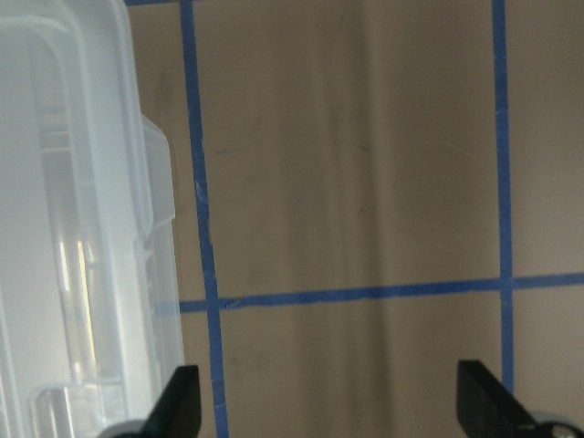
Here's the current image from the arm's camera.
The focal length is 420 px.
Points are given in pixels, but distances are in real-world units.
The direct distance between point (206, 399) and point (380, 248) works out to 18.8cm.
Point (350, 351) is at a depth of 34.6cm.
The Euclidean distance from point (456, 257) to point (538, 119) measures 12.4cm.
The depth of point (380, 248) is 33.8cm.
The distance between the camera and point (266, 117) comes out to 32.7cm.
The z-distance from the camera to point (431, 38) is 32.2cm.
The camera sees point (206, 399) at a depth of 34.9cm.
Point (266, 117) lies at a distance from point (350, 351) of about 19.9cm.
